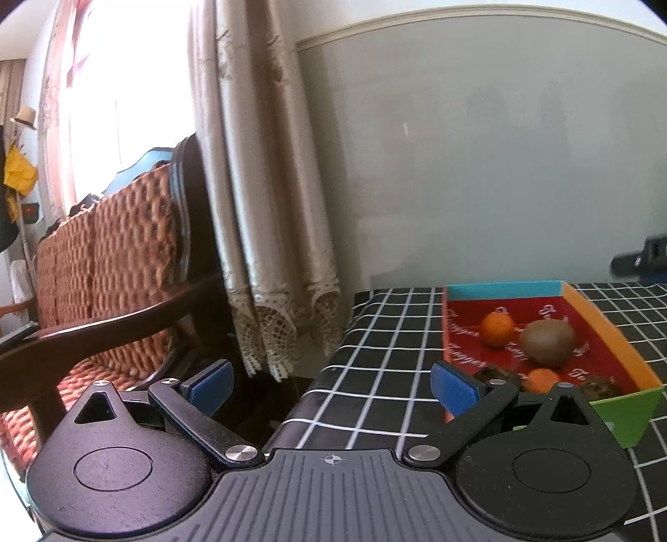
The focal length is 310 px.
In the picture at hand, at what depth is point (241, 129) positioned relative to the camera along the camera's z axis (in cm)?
46.6

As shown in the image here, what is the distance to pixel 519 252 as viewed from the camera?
1.638 ft

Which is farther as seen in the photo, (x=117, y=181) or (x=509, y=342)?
(x=117, y=181)

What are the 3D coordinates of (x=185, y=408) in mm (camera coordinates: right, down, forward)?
(-43, 35, 78)

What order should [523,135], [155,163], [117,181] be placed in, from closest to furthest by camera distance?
[523,135] → [155,163] → [117,181]

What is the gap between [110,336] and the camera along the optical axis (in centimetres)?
37.7

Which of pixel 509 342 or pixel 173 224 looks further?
pixel 173 224

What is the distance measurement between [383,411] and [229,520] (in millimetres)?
239

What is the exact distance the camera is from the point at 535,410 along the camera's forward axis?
7.7 cm

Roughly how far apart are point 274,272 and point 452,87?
1.568 feet

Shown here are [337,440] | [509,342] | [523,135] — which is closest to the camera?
[337,440]

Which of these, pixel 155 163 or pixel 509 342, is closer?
pixel 509 342

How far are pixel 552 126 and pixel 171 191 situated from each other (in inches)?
30.67

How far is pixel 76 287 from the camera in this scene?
84.6cm

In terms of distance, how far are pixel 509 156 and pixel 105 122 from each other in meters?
1.51

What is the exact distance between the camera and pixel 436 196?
0.54m

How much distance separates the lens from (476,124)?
1.521 ft

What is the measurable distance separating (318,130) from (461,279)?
1.346 ft

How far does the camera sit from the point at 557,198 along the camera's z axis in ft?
1.44

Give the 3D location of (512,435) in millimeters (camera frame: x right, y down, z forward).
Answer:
(44, 36, 61)

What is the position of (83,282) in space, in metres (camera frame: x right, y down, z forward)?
(-0.860, -0.019, 0.815)

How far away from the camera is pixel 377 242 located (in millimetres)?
605

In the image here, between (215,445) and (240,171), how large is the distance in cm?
49.7
